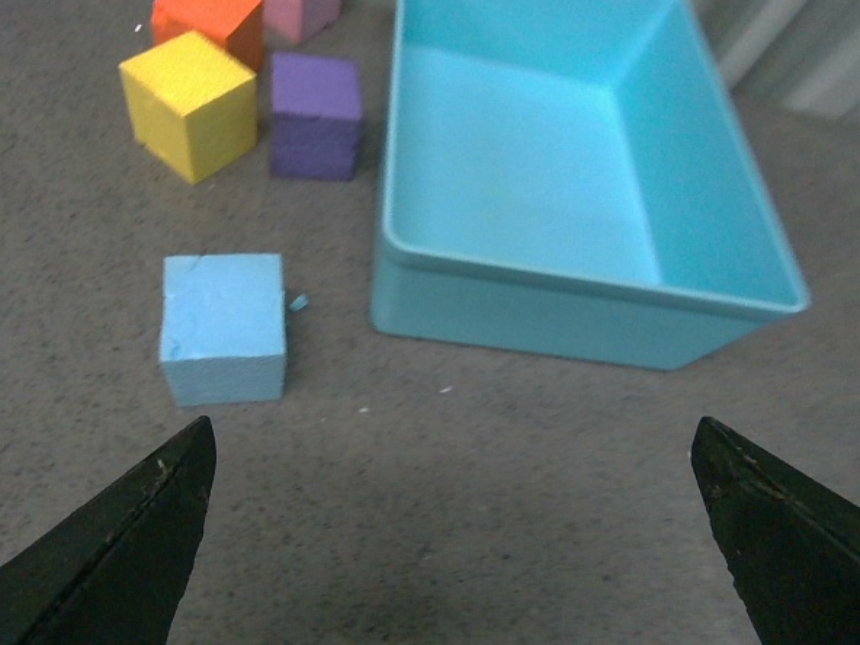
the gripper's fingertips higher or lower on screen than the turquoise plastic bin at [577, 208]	Lower
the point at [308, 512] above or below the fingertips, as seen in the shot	Below
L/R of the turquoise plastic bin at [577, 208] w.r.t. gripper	Right
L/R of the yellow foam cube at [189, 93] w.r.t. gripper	Left
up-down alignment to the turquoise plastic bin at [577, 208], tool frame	Down 9 cm
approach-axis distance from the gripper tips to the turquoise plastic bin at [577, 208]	36 cm
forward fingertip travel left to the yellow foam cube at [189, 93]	29 cm
